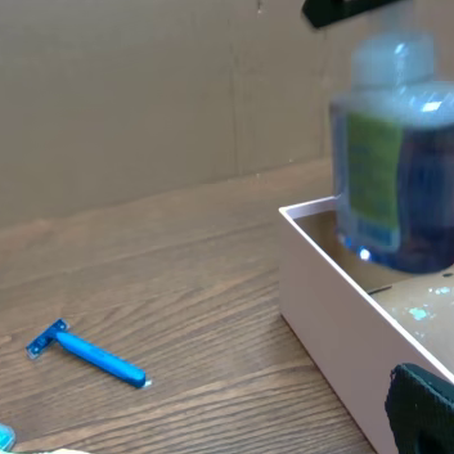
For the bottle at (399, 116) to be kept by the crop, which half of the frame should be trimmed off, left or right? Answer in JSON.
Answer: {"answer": "left"}
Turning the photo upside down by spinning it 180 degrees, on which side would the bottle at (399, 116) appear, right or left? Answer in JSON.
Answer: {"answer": "left"}
